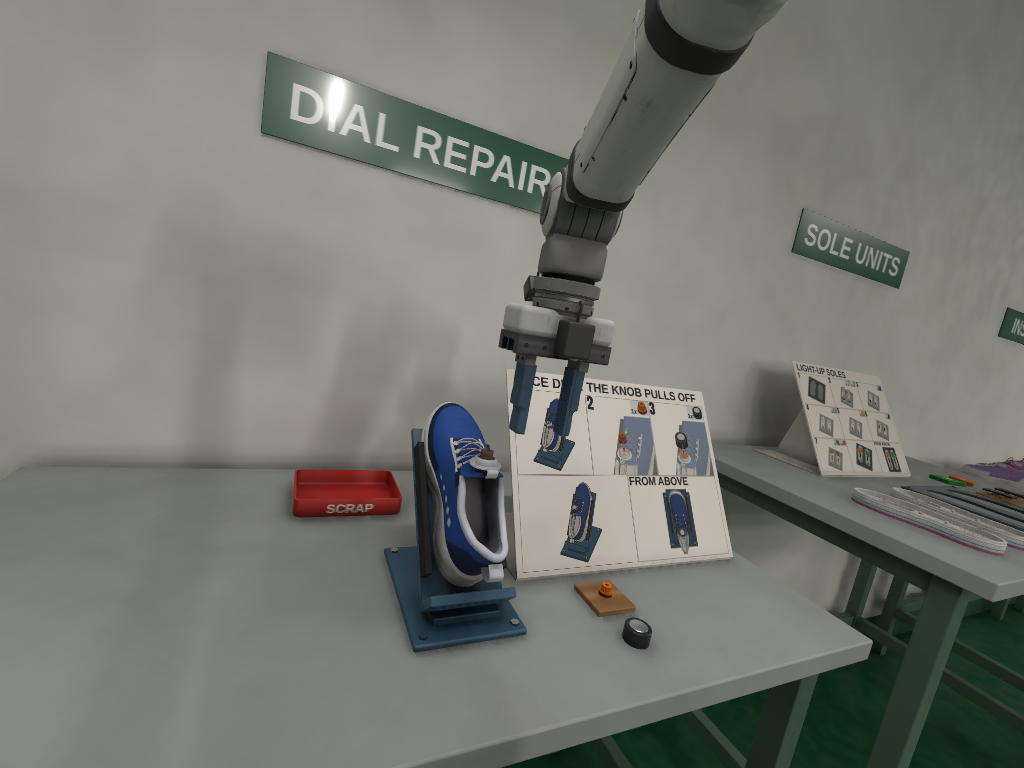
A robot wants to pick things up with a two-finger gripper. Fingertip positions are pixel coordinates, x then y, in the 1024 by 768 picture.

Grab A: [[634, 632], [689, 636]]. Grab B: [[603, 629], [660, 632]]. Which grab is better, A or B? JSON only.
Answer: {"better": "B", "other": "finger_hits_object"}

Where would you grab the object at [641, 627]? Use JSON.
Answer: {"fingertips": [[614, 628], [659, 647]]}

